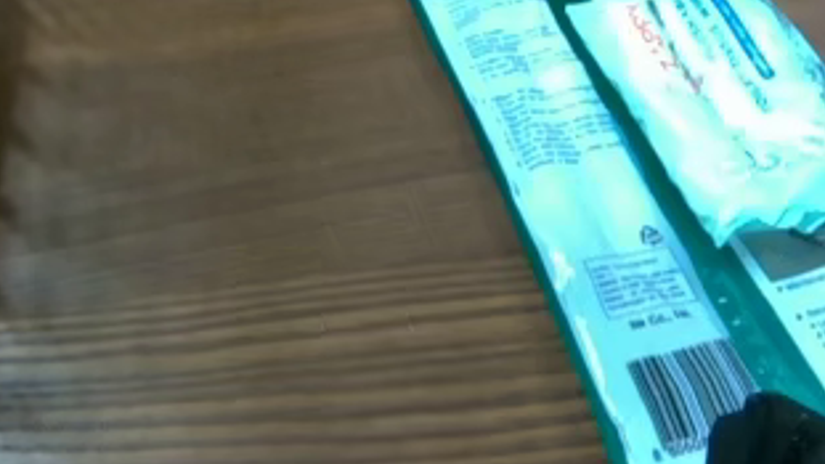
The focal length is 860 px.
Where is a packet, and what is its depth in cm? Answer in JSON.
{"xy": [778, 155], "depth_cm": 29.4}
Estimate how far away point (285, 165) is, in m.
0.352
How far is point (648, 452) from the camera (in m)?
0.262
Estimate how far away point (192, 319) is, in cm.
31.5
